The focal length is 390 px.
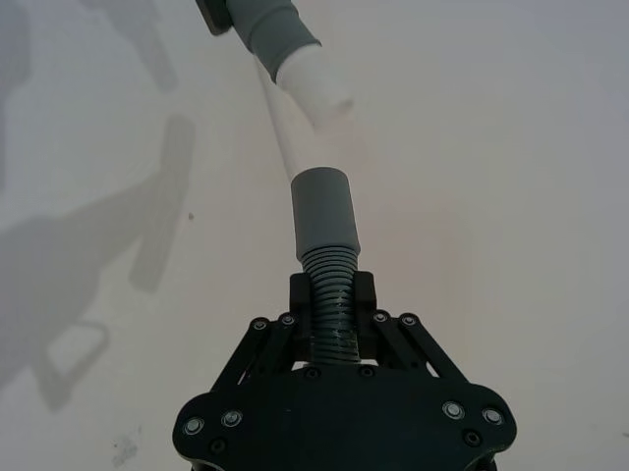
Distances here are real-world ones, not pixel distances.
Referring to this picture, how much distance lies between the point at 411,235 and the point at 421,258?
2.6 centimetres

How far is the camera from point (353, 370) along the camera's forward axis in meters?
0.120

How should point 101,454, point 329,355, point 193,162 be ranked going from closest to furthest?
point 329,355
point 101,454
point 193,162

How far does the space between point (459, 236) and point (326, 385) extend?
312mm

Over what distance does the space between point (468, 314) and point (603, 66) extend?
10.01 inches

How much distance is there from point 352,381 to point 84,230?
0.216 meters

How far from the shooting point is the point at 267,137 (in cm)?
39.3

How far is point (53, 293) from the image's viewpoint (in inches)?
8.89

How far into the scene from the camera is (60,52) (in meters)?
0.246

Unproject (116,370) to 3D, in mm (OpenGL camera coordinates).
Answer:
(-124, -84, -237)

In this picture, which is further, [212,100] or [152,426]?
[212,100]

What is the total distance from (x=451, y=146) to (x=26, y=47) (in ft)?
1.118

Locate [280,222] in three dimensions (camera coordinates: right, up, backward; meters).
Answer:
(-0.037, 0.013, -0.397)

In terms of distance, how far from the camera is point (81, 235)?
0.247 meters

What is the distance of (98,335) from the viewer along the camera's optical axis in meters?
0.236

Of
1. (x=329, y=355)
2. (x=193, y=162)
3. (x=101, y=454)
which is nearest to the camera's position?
(x=329, y=355)

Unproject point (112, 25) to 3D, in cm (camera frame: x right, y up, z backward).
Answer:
(-14.6, 15.1, -27.4)

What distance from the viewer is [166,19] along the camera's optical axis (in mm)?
309

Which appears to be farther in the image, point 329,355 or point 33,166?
point 33,166

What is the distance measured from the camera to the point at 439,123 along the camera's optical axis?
37.6 cm

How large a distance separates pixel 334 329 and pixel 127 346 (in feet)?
0.548

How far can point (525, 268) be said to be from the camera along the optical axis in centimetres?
37.1
